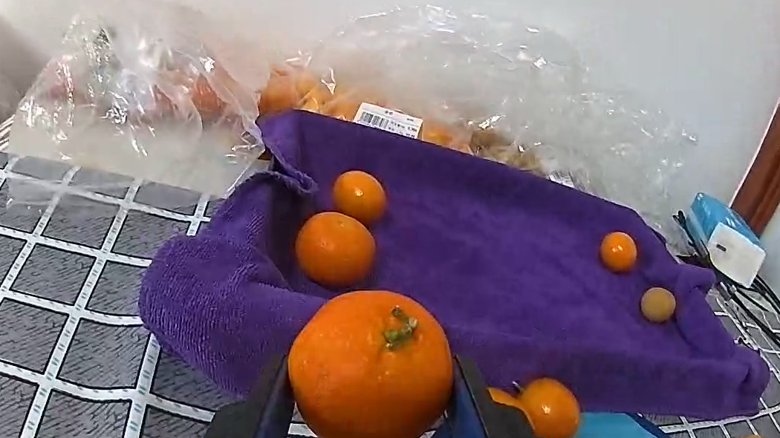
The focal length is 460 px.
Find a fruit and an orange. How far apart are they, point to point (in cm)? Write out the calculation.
Fruit: pixel (370, 362), depth ≈ 10.0 cm
Orange: pixel (358, 194), depth ≈ 26.6 cm
Gap across the image ≈ 5.8 cm
Depth gap = 26.6 − 10.0 = 16.6 cm
Straight-line distance = √(gap across the image² + depth gap²) = √(5.8² + 16.6²) = 17.6 cm
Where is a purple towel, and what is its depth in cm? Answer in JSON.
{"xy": [489, 245], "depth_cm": 30.8}
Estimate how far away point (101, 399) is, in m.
0.14
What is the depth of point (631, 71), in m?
0.47
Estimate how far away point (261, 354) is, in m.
0.15
